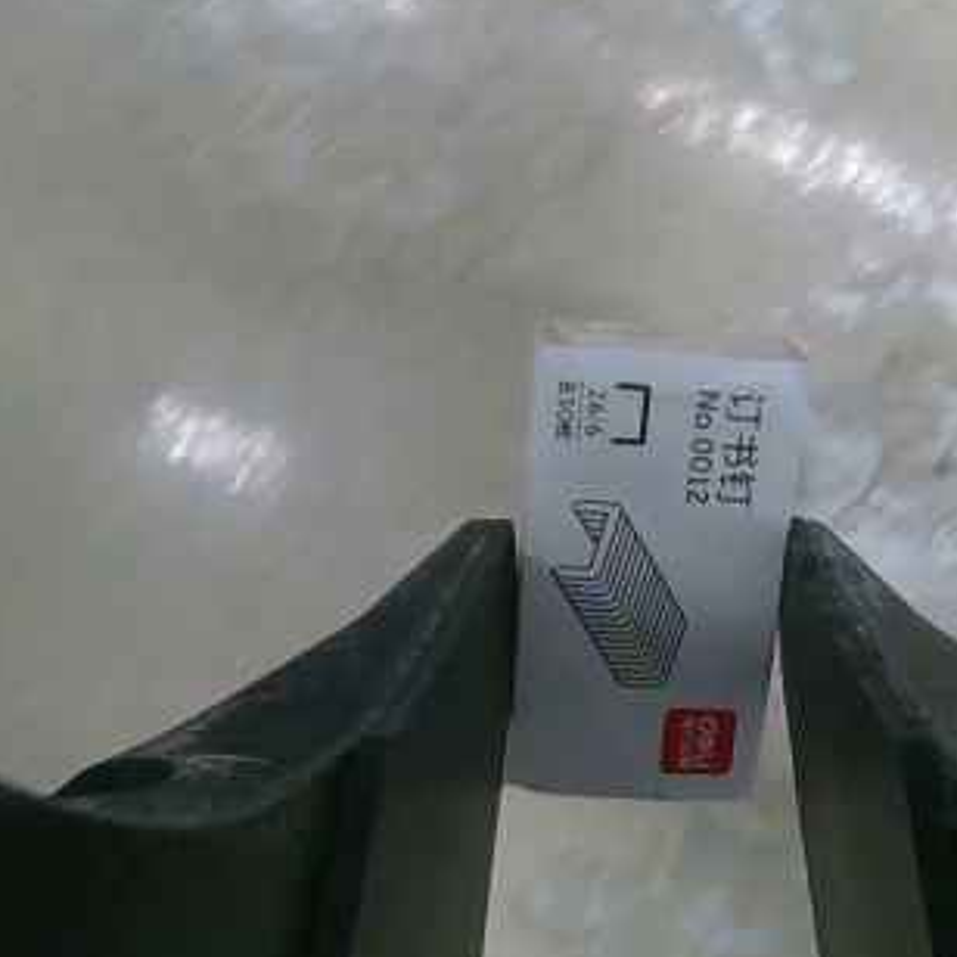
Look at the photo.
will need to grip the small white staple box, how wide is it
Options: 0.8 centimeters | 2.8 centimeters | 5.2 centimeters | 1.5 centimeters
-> 2.8 centimeters
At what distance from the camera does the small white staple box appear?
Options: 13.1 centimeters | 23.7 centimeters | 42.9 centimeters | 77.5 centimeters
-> 13.1 centimeters
